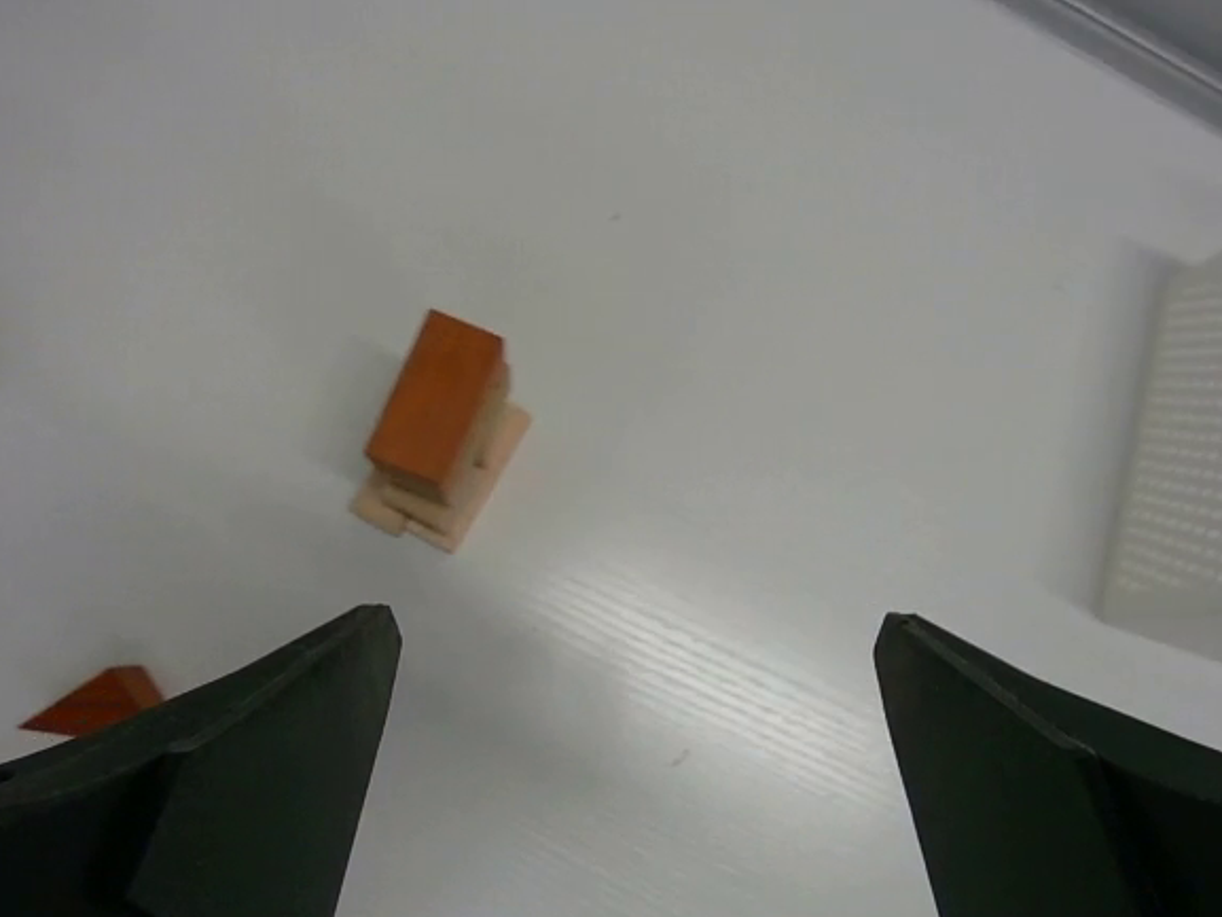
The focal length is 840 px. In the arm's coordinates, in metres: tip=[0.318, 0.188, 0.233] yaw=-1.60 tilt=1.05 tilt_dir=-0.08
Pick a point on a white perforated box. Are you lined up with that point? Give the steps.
White perforated box: at (1206, 577)
Going straight down, the gripper lands at: (580, 662)
Offset right in the image ~ 0.275 m
Offset up in the image ~ 0.035 m
Image right, in the arm's axes = (cos(yaw), sin(yaw)) = (cos(-1.60), sin(-1.60)) = (-0.029, -1.000)
Image up, in the arm's axes = (-sin(yaw), cos(yaw)) = (1.000, -0.029)
Move = offset right * image right + offset up * image up = 0.275 * (-0.029, -1.000) + 0.035 * (1.000, -0.029) = (0.027, -0.276) m
Target = tip + move = (0.318, 0.188) + (0.027, -0.276) = (0.345, -0.088) m
Length of the move = sqrt(0.027**2 + (-0.276)**2) = 0.277 m
Lined up (within 0.02 m)? 0.277 >= 0.02, so no
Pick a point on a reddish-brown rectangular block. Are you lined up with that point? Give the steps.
Reddish-brown rectangular block: at (424, 445)
Going straight down, the gripper lands at: (580, 662)
Offset right in the image ~ -0.060 m
Offset up in the image ~ 0.074 m
Image right, in the arm's axes = (cos(yaw), sin(yaw)) = (cos(-1.60), sin(-1.60)) = (-0.029, -1.000)
Image up, in the arm's axes = (-sin(yaw), cos(yaw)) = (1.000, -0.029)
Move = offset right * image right + offset up * image up = -0.060 * (-0.029, -1.000) + 0.074 * (1.000, -0.029) = (0.076, 0.058) m
Target = tip + move = (0.318, 0.188) + (0.076, 0.058) = (0.394, 0.246) m
Length of the move = sqrt(0.076**2 + 0.058**2) = 0.096 m
Lined up (within 0.02 m)? 0.096 >= 0.02, so no
